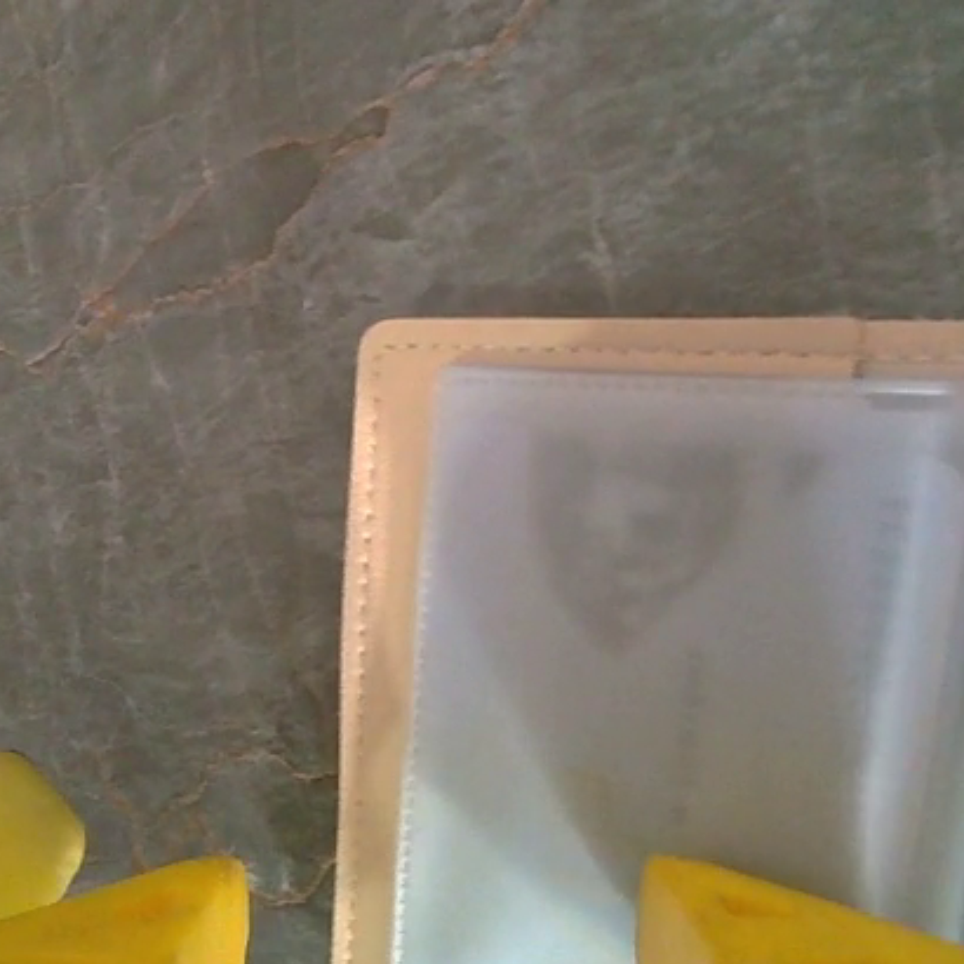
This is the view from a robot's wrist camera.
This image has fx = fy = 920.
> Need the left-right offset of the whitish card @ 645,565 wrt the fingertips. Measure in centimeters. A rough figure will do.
right 2
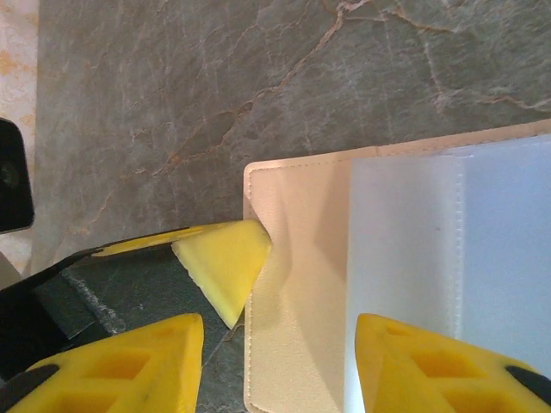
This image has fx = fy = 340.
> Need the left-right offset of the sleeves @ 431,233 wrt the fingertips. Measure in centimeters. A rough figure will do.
right 5
